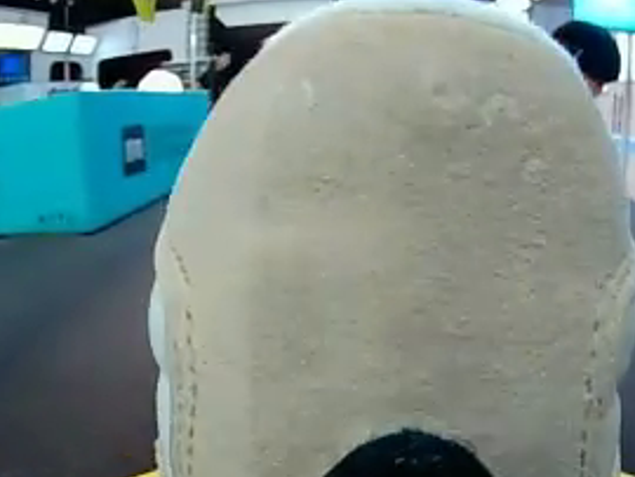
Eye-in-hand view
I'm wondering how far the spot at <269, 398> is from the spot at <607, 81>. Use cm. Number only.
148.5
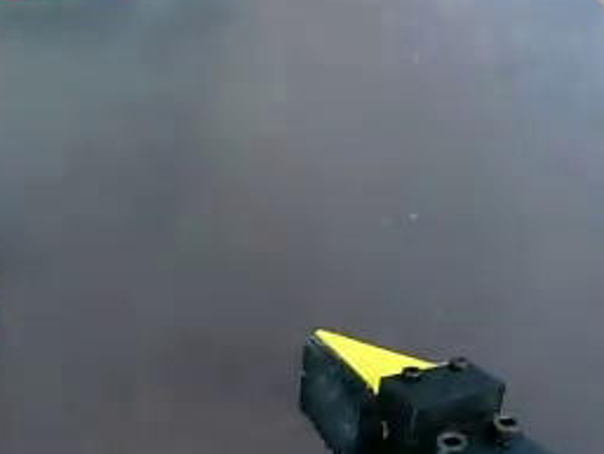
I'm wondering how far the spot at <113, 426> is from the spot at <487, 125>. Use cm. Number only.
37.4
